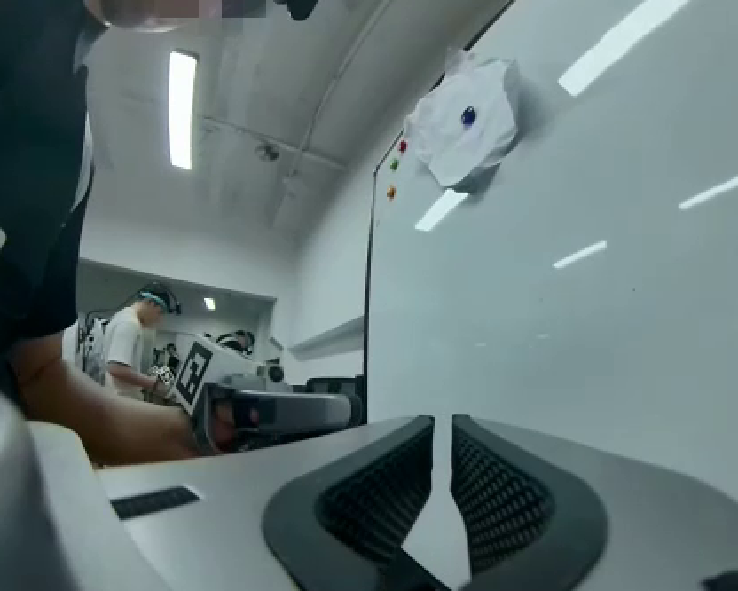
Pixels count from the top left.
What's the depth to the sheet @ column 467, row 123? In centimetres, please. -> It's about 35.3 centimetres away.
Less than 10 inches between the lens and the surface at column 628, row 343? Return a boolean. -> true
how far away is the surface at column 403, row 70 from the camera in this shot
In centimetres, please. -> About 154.0 centimetres.
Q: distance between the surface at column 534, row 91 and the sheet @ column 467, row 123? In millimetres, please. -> Around 130 millimetres.
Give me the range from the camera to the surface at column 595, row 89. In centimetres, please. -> The surface at column 595, row 89 sits about 15.8 centimetres away.
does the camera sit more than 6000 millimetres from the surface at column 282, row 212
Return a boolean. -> false
